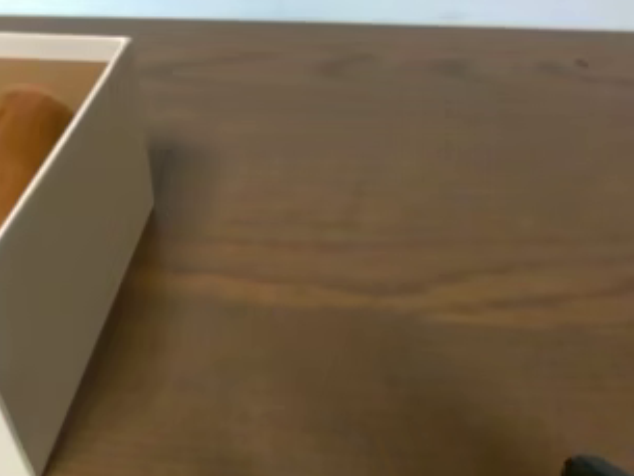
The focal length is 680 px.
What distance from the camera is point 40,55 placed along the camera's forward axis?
13.06 inches

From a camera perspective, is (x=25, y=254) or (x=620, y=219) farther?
(x=620, y=219)

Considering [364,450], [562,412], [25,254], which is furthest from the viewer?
[562,412]

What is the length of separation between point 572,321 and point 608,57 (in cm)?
30.8

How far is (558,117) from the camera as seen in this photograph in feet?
1.607

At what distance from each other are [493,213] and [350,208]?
0.082 meters

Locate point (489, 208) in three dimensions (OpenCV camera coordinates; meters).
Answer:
(0.098, -0.017, 0.406)

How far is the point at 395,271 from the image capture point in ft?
1.186

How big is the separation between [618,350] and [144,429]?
0.715ft

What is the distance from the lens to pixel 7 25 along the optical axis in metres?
0.586

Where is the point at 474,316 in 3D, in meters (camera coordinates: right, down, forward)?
(0.075, 0.039, 0.339)

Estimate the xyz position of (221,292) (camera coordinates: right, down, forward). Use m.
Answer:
(-0.050, 0.028, 0.343)

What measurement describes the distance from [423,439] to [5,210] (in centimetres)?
19.7

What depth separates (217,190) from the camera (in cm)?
40.9

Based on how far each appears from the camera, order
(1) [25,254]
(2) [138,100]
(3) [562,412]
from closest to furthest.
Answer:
1. (1) [25,254]
2. (3) [562,412]
3. (2) [138,100]

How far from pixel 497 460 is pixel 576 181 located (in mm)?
213

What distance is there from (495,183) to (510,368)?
0.477ft

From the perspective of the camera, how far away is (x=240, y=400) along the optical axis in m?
0.292

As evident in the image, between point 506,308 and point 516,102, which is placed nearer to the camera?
point 506,308

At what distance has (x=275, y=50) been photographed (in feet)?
1.837

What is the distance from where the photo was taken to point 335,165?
436 mm

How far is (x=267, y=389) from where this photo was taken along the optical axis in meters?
0.298

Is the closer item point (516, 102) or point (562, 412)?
point (562, 412)
